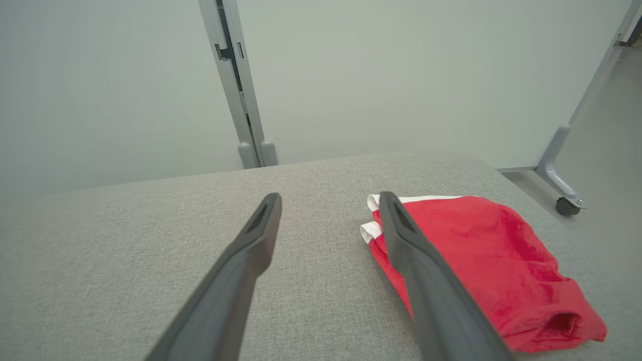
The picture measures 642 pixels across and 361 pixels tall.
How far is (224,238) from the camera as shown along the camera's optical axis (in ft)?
0.944

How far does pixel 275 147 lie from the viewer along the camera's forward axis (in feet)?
2.535

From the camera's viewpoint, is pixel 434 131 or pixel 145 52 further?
pixel 434 131

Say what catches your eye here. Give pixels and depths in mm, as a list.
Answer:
- folded garment (481, 250): 222 mm

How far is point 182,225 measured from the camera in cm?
31.0

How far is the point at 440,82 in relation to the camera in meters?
0.704

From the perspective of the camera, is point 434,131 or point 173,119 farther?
point 434,131

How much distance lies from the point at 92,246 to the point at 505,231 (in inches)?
18.25

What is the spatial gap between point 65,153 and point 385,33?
0.945 m

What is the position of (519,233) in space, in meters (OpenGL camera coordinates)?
(0.195, -0.053, -0.237)

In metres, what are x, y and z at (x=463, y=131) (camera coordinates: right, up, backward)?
(0.470, 0.160, -0.807)

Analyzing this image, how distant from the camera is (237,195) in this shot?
13.88 inches

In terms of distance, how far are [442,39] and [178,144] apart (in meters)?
0.785

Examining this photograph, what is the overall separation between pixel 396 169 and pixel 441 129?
0.509m

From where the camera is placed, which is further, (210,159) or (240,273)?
(210,159)

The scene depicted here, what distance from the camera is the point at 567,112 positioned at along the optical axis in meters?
0.796

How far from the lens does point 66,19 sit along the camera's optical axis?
1.660 ft

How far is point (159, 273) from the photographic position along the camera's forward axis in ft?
0.838
